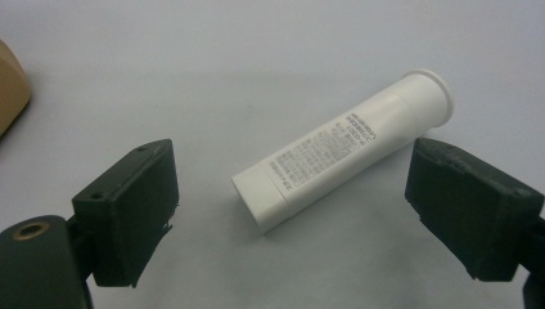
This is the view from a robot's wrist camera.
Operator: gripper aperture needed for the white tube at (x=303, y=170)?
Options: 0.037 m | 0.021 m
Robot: 0.021 m
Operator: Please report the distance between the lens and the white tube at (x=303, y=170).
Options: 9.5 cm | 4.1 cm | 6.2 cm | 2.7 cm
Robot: 9.5 cm
